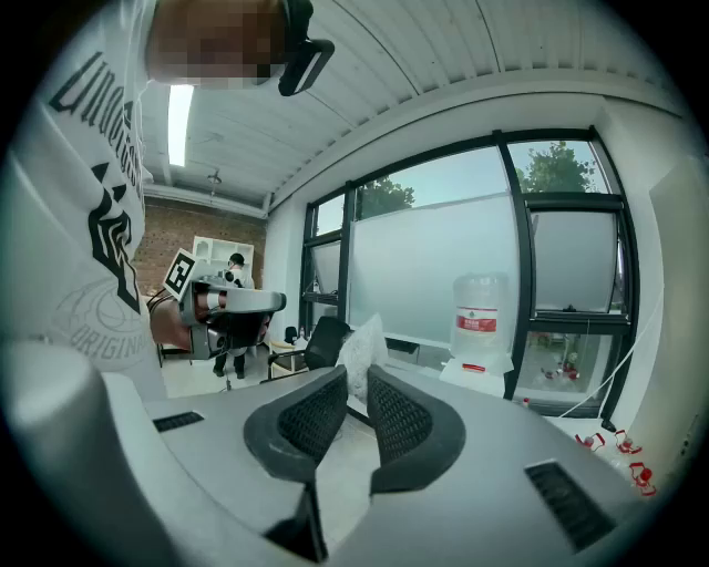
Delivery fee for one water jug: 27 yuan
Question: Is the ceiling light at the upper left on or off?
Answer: On

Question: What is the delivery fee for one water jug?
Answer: The delivery fee is 27 yuan.

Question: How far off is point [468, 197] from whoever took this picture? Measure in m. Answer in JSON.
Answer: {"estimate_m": 1.16}

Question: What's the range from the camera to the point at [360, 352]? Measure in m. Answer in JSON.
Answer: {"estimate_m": 0.11}

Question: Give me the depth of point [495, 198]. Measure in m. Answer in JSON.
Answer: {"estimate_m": 1.00}

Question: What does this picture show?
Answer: A fisheye view past dark gripper jaws holding a whitish translucent item, in a room with large windows, a big water jug and people nearby.

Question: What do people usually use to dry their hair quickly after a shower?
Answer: A hair dryer

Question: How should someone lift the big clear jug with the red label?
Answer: With both hands, keeping it steady

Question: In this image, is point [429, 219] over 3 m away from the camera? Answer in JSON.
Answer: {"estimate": false}

